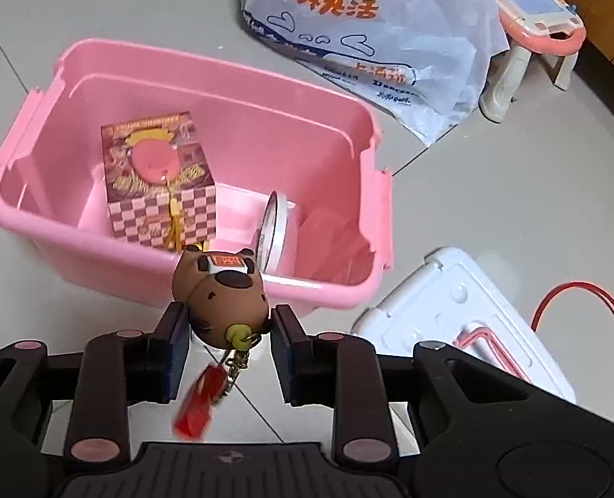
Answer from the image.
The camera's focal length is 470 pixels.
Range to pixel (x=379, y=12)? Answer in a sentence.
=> The estimated depth of pixel (x=379, y=12) from the camera is 52.0 cm.
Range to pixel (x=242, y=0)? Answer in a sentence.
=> The estimated depth of pixel (x=242, y=0) from the camera is 64.0 cm.
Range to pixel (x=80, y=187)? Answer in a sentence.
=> The estimated depth of pixel (x=80, y=187) from the camera is 39.9 cm.
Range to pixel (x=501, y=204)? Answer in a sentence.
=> The estimated depth of pixel (x=501, y=204) from the camera is 61.7 cm.
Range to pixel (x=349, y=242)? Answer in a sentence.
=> The estimated depth of pixel (x=349, y=242) from the camera is 35.5 cm.
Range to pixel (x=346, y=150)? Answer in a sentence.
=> The estimated depth of pixel (x=346, y=150) from the camera is 41.4 cm.
